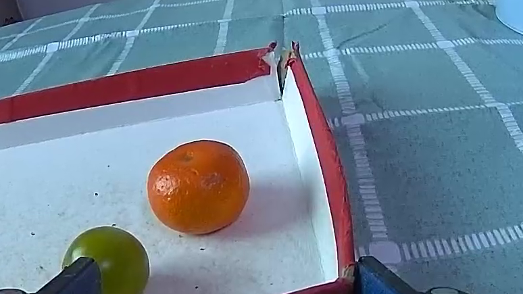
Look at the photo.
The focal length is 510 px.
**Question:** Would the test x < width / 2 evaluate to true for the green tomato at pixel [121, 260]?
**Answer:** Yes

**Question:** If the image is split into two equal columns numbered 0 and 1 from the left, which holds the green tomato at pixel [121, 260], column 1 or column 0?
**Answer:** Column 0

